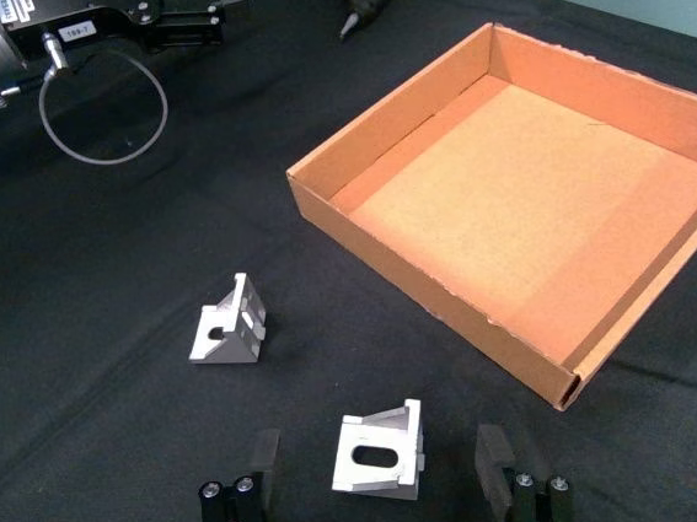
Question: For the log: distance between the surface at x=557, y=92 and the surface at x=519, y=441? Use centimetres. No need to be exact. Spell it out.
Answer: twenty-five centimetres

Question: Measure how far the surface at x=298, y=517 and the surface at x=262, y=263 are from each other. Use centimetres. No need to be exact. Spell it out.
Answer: fifteen centimetres

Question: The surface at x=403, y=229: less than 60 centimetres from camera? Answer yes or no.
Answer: yes

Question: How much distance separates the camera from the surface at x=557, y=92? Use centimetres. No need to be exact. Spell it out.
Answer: thirty-five centimetres

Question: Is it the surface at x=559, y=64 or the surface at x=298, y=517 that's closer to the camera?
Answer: the surface at x=298, y=517

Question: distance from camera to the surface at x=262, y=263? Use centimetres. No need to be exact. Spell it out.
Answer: thirty-one centimetres

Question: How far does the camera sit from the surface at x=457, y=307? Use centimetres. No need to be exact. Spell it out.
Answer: twenty-four centimetres

